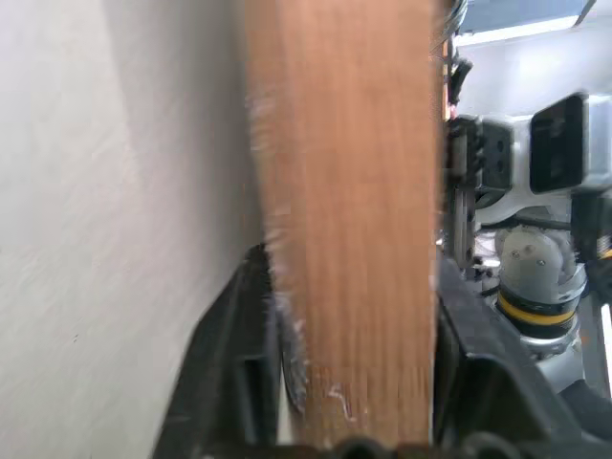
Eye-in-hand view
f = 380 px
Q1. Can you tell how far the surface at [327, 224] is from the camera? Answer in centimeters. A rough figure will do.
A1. 6 centimeters

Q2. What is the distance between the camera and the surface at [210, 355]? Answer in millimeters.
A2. 63 millimeters

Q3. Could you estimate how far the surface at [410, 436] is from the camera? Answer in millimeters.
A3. 69 millimeters

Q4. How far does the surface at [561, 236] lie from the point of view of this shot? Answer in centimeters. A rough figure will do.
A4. 26 centimeters

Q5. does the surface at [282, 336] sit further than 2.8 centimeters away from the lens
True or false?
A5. true

